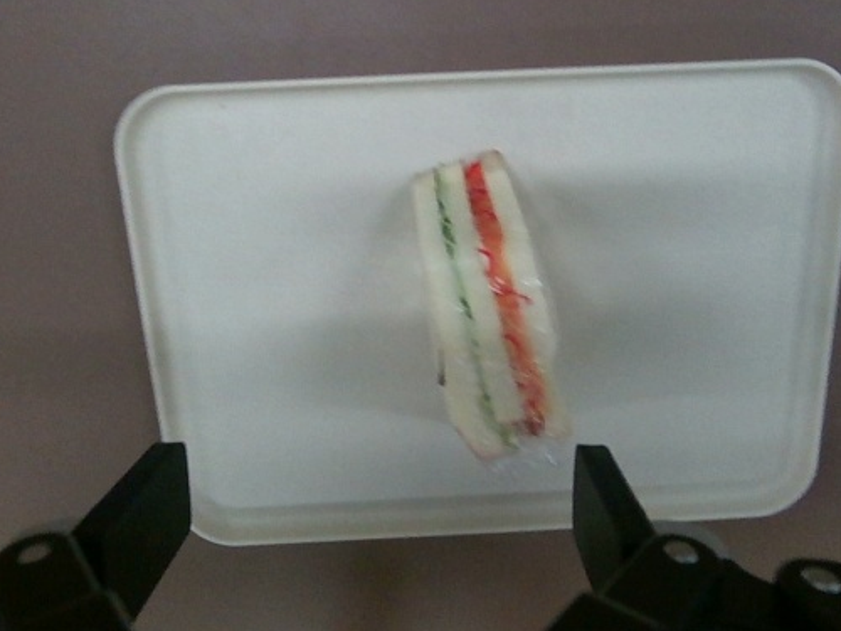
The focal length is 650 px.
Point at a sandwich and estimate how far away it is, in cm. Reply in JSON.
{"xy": [490, 320], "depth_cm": 29.7}
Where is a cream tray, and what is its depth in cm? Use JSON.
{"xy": [263, 251], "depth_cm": 35.4}
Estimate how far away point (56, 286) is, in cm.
35.8
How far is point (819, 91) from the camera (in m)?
0.339
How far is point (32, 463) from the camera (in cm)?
38.4
